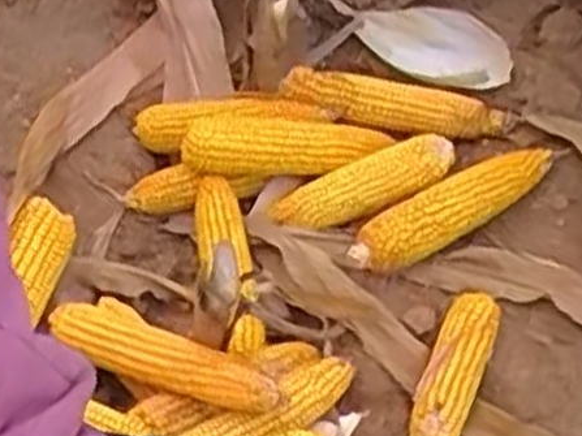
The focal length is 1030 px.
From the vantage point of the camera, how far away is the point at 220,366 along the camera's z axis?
80.0 cm

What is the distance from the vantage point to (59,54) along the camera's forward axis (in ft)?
3.557

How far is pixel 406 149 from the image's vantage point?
36.92 inches

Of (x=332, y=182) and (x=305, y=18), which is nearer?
(x=332, y=182)

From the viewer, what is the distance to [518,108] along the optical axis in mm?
1001

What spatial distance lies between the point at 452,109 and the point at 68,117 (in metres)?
0.381

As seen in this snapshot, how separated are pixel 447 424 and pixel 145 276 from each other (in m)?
0.314

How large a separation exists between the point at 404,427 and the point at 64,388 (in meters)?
0.547

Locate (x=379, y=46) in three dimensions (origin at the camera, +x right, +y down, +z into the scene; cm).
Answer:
(9.4, -18.3, 110.5)

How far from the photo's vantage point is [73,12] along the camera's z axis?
3.655 feet

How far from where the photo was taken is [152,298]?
0.945 m

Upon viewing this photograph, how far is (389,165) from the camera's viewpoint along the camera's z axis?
948 mm

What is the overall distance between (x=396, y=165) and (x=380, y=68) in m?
0.156

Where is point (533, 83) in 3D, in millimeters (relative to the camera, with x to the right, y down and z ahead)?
(243, -135, 1057)

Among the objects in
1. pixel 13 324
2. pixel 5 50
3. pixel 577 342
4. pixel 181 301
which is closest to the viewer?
pixel 13 324

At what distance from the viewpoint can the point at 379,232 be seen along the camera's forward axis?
0.908 meters

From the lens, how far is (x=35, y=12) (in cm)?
112.7

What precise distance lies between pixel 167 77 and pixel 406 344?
1.322ft

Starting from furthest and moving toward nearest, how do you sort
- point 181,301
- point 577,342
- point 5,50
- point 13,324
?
point 5,50
point 181,301
point 577,342
point 13,324

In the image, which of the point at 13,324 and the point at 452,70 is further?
the point at 452,70

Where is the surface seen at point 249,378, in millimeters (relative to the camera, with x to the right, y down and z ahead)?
(-32, 124, 790)

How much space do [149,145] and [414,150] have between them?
27.2 cm

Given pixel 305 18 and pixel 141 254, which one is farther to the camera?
pixel 305 18
